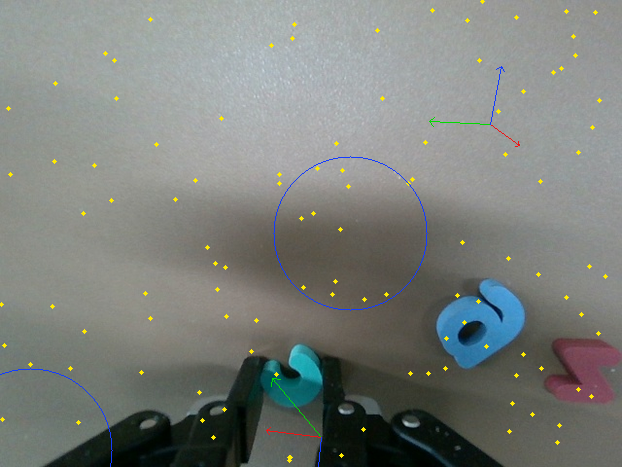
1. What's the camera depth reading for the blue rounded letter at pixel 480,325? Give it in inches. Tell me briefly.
5.9 inches or so.
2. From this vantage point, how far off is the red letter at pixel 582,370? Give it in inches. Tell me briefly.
I'd estimate 5.8 inches.
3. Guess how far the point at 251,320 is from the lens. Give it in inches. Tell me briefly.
Its depth is about 6.1 inches.
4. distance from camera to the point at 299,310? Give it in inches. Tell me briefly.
That's 6.1 inches.
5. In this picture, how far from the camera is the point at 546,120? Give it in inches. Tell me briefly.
5.3 inches.
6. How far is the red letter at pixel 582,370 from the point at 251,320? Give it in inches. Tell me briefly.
That's roughly 5.2 inches.
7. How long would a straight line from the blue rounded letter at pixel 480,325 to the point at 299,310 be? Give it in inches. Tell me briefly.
I'd say 2.9 inches.
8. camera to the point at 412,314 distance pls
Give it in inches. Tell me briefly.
Estimated at 6.0 inches.
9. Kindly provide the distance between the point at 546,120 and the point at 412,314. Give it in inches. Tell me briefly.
Around 3.4 inches.
